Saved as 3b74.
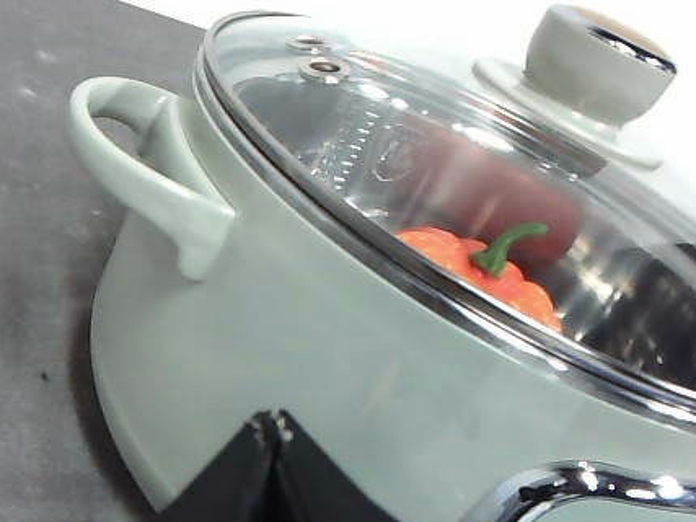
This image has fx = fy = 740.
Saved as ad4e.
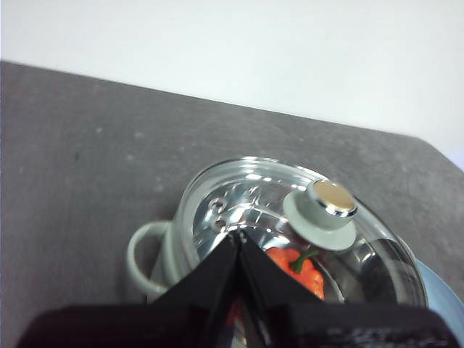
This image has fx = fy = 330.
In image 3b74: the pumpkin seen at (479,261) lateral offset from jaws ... right by 8 cm
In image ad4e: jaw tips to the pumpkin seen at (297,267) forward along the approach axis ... 15 cm
